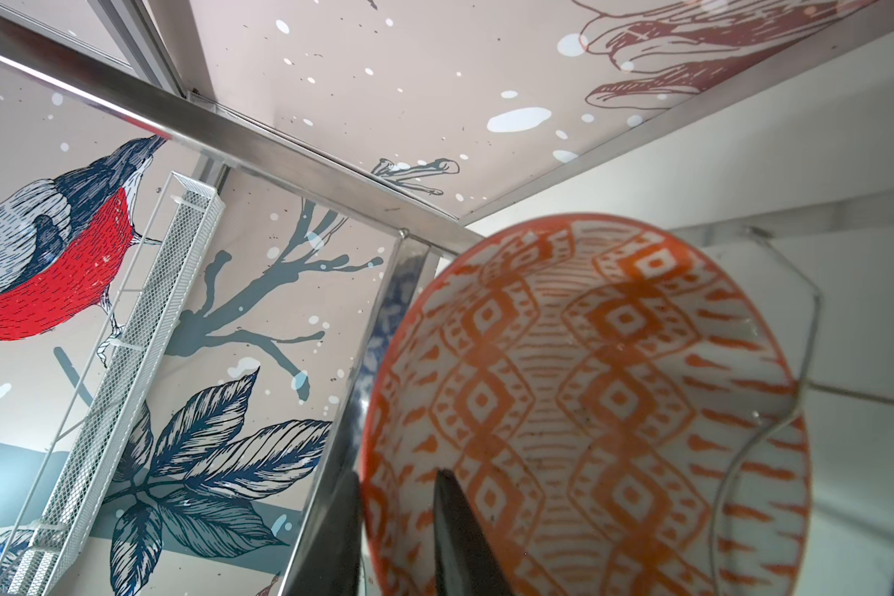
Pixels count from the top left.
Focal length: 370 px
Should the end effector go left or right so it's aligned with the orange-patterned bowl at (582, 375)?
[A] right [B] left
[A]
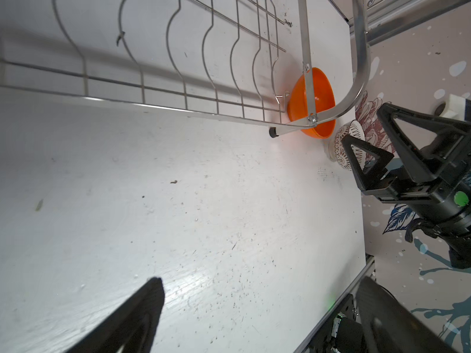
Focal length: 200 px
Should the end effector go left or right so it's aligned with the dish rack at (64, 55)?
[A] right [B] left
[B]
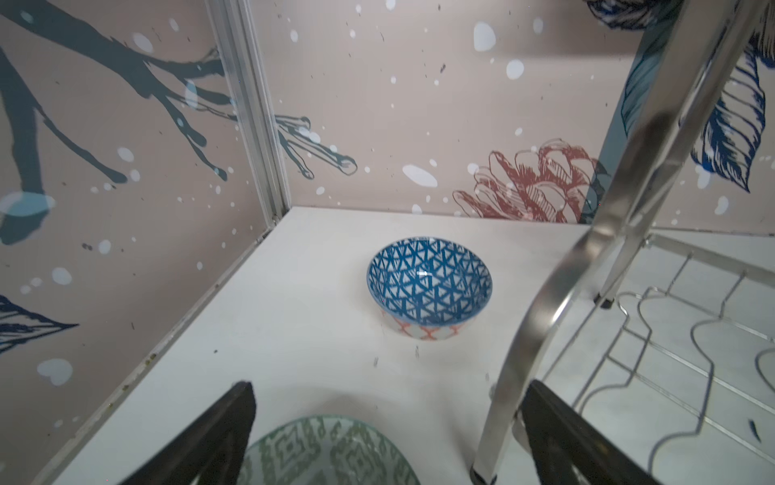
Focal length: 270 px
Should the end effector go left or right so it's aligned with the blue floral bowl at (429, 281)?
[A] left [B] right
[B]
